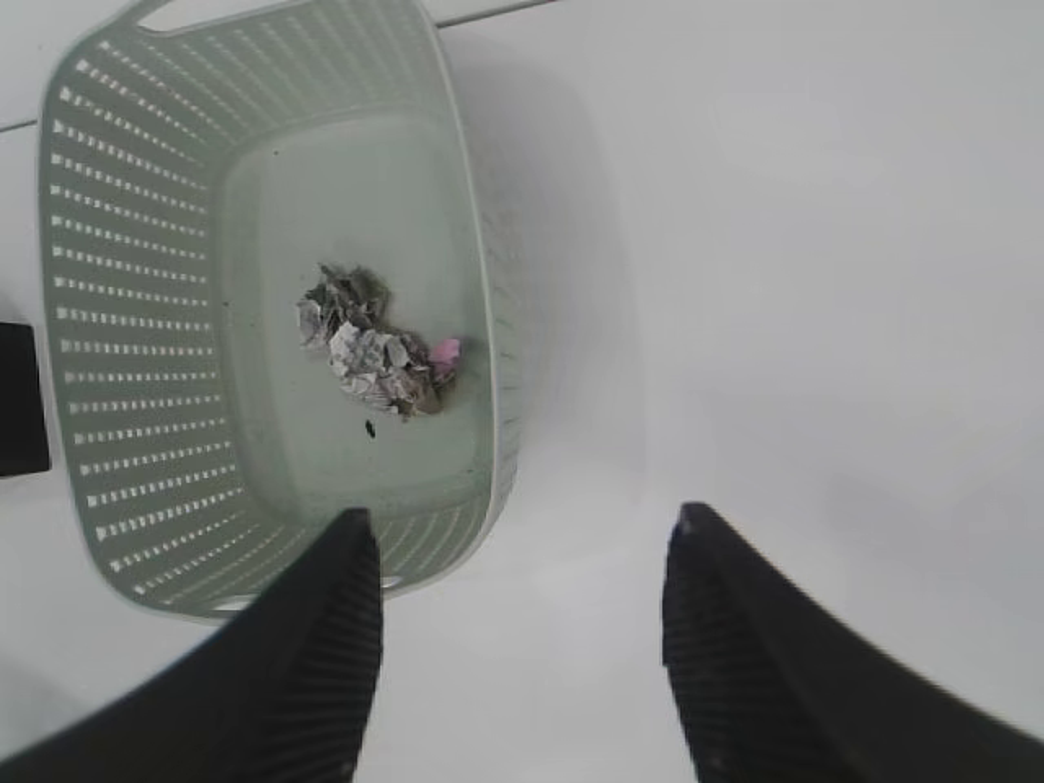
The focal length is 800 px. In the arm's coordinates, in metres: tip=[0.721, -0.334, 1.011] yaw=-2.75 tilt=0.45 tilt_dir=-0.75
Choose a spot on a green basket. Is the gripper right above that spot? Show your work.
Green basket: pixel (98, 327)
Going straight down, the gripper lands at: (613, 411)
Offset right in the picture ≈ -0.189 m
Offset up in the picture ≈ 0.037 m
Picture right, in the arm's axes = (cos(yaw), sin(yaw)) = (cos(-2.75), sin(-2.75)) = (-0.924, -0.382)
Picture up, in the arm's axes = (-sin(yaw), cos(yaw)) = (0.382, -0.924)
Move = offset right × picture right + offset up × picture up = -0.189 × (-0.924, -0.382) + 0.037 × (0.382, -0.924) = (0.189, 0.038) m
Goal = tip + move = (0.721, -0.334) + (0.189, 0.038) = (0.910, -0.296) m
Length of the move = √(0.189² + 0.038²) = 0.193 m
Lined up (within 0.02 m)? 0.193 ≥ 0.02, so no
